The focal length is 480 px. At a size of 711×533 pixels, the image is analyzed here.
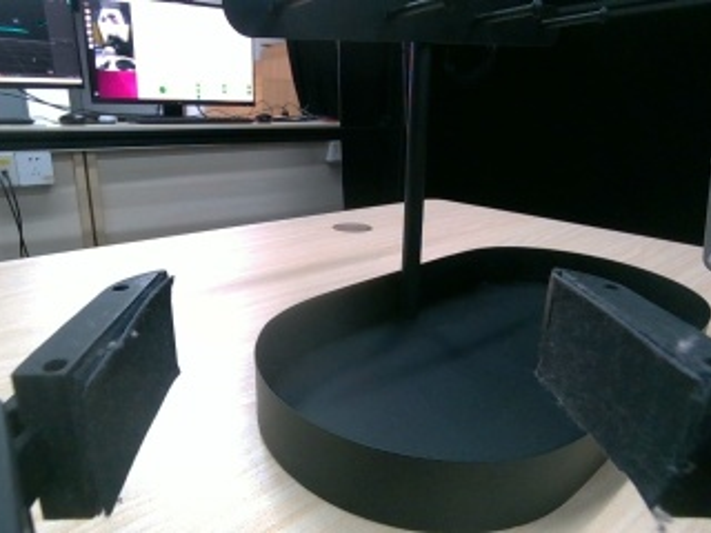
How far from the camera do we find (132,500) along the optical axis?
6.80 inches

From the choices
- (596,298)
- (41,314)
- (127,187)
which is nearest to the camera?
(596,298)

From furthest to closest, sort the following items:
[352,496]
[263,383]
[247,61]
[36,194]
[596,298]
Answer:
[247,61] > [36,194] > [263,383] > [352,496] > [596,298]

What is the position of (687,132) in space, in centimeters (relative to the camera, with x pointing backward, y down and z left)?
(-87.0, -22.9, -56.2)

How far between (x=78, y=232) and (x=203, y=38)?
0.846m

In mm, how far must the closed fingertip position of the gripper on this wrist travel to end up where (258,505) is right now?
108

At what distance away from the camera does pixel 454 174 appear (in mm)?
1234

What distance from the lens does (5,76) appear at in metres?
1.389

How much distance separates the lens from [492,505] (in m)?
0.164

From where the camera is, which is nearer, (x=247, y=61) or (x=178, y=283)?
(x=178, y=283)

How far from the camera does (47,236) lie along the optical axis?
1.265 metres

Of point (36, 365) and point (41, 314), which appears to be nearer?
point (36, 365)

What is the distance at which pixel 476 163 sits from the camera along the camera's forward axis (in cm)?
118.1

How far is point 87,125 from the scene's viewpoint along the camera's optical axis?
4.214 ft

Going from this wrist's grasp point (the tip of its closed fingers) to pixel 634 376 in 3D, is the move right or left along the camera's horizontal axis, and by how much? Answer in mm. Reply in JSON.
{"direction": "right", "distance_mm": 42}

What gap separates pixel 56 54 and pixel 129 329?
1810 mm

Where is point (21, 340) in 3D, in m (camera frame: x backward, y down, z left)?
(-0.287, 0.048, 0.213)

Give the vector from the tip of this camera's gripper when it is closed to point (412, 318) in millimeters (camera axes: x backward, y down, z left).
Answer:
(-211, 27, -38)

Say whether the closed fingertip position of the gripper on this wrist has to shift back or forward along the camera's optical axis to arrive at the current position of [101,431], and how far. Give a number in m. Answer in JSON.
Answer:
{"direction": "back", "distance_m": 0.049}

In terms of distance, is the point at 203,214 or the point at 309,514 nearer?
the point at 309,514

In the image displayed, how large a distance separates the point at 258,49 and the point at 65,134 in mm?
919

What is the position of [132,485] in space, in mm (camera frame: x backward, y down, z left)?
(-181, 86, 87)

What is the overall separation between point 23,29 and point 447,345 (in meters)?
1.725

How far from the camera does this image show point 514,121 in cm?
109.3

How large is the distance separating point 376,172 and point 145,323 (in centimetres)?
160.5

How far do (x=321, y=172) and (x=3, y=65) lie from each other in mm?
1064

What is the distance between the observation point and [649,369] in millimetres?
73
